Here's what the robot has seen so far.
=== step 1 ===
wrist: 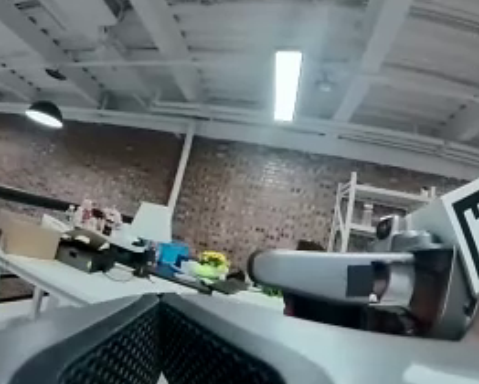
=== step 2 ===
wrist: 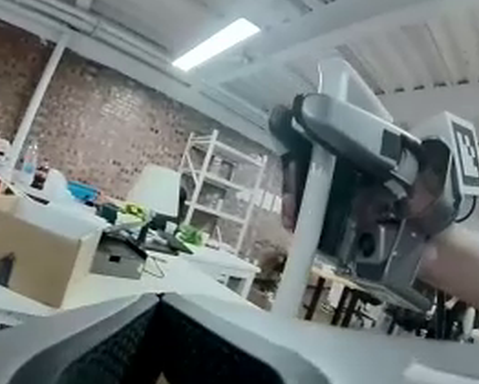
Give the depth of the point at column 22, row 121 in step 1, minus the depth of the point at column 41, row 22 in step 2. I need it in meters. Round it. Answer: 2.1 meters
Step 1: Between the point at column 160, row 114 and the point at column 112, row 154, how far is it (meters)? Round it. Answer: roughly 1.0 meters
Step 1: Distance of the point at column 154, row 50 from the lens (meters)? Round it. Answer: roughly 3.0 meters
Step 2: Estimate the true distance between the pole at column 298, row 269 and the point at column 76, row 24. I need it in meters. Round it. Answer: roughly 3.5 meters
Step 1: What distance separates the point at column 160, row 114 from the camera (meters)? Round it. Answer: roughly 4.0 meters
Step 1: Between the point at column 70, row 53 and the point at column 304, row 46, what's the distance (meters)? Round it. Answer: roughly 3.1 meters
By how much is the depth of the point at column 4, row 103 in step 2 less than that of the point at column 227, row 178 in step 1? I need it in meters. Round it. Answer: 1.6 meters
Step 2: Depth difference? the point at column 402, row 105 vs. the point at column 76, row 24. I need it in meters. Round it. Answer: roughly 0.8 meters
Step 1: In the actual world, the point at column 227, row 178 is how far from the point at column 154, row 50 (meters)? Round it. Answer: roughly 2.0 meters
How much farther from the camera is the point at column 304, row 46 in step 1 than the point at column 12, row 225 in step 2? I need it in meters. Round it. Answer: 2.3 meters
